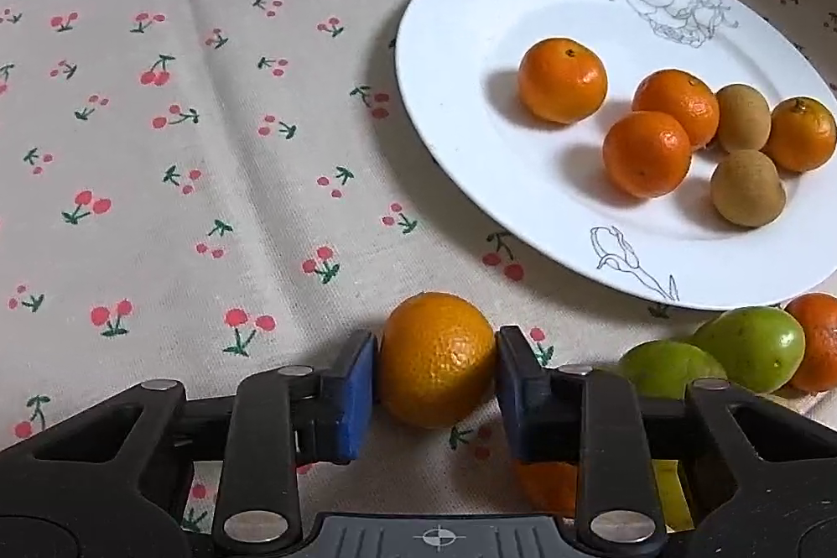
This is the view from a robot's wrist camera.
Assuming the white plate at (647, 16) stays put, should the cherry-print cloth at (157, 160) be carried down or up in the picture to reach it?
up
Assuming the orange at (563, 76) stays put, should the cherry-print cloth at (157, 160) be carried down or up in the picture to reach it?
up
Going by the photo, to move the cherry-print cloth at (157, 160) to where the orange at (563, 76) is, would you go right or left?
right
Which direction, right or left, gets the white plate at (647, 16) over to the cherry-print cloth at (157, 160)?
left
Does the orange at (563, 76) measure over 20 millimetres across? Return a boolean.
True
